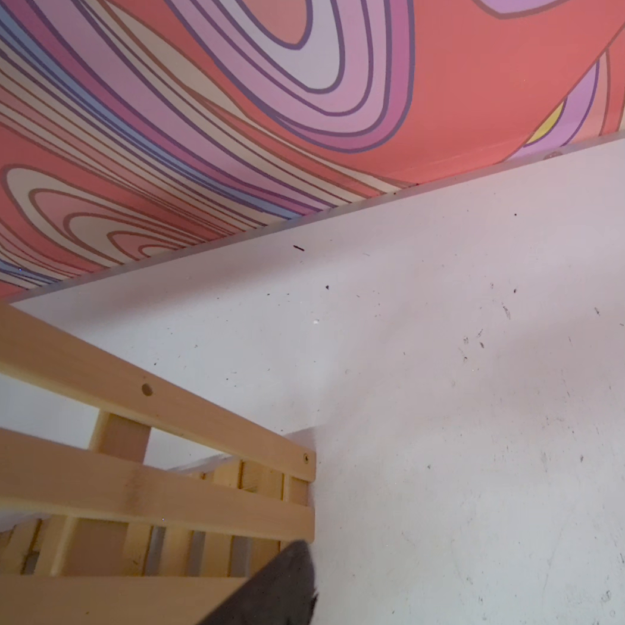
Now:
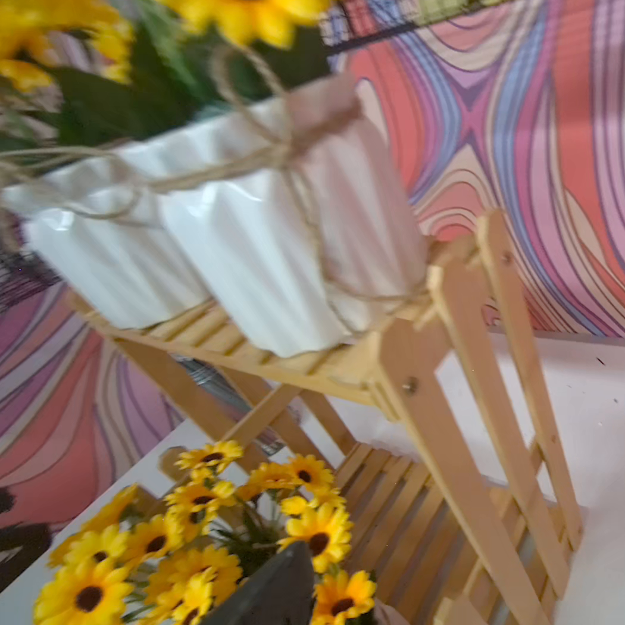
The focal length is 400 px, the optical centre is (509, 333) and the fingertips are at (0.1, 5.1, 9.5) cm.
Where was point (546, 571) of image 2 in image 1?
[278, 540]
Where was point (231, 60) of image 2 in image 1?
out of view
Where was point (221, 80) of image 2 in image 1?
out of view
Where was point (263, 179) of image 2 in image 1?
out of view
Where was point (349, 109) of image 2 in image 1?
out of view
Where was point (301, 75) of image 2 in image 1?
out of view
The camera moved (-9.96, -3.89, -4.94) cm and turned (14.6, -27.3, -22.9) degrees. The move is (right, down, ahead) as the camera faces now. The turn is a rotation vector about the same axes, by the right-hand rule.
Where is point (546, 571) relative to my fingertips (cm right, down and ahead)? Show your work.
Match in image 1: (278, 540)
Lens distortion: small
Corrected for the turn = (278, 540) rotated by (-14.6, 27.3, 22.9) degrees = (397, 561)
Shift in x = 397 - 546 = -149 px
Pixels from centre = 397 - 509 = -112 px
Depth = (focal length · move right - pixels from centre · move ahead) / shift = (400 · (-9.96) - (-112) · (-4.94)) / (-149) = (-3984 - 553.28) / (-149) = -4537.28 / (-149) = 30.5 cm
Right of the camera ≈ 2.9 cm
Down from the camera ≈ 17.0 cm
Offset = (right, down, depth) - fingertips = (2.9, 17.0, 30.5) - (0.1, 5.1, 9.5) = (2.8, 11.9, 21.0) cm
Would the fingertips close on that exact spot? no
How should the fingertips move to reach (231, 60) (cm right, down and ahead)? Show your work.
Match in image 1: out of view, so can't triangulate
Estimated depth ≈ 11.5 cm
Right of the camera ≈ -8.0 cm
Down from the camera ≈ -7.4 cm
Offset = (right, down, depth) - fingertips = (-8.0, -7.4, 11.5) - (0.1, 5.1, 9.5) = (-8.1, -12.5, 2.0) cm
Would the fingertips close on that exact spot? no
